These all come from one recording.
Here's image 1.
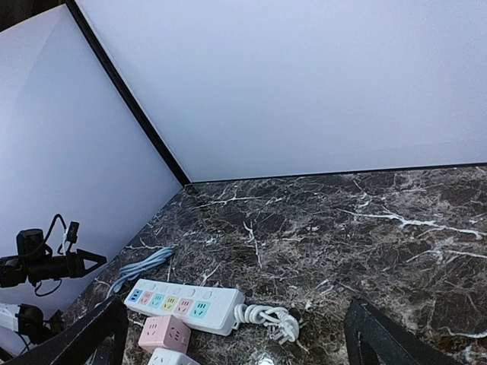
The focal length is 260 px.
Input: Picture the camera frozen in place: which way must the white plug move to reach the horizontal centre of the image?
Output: right
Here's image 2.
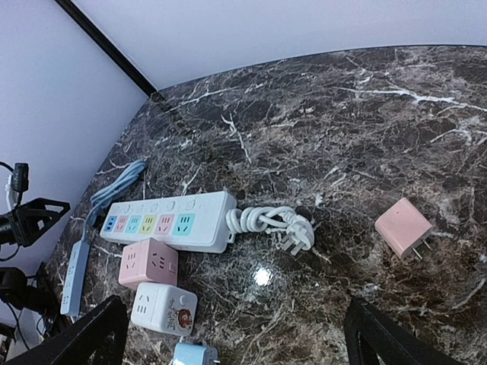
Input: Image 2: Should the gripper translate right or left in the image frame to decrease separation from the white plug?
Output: left
